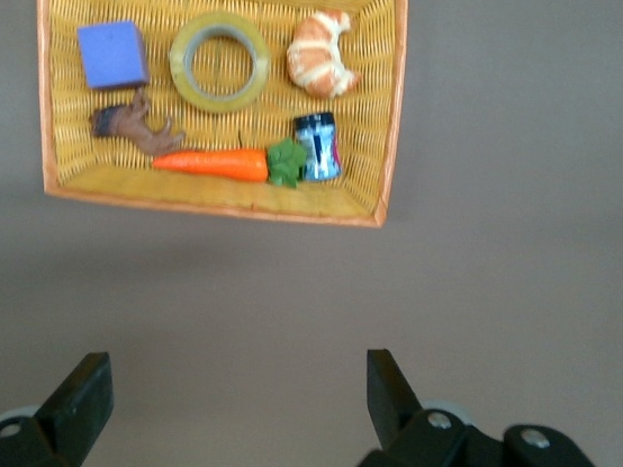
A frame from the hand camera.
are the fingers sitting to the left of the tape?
no

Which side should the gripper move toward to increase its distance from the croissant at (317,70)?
left

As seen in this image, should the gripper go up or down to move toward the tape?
up

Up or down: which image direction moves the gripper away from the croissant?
down

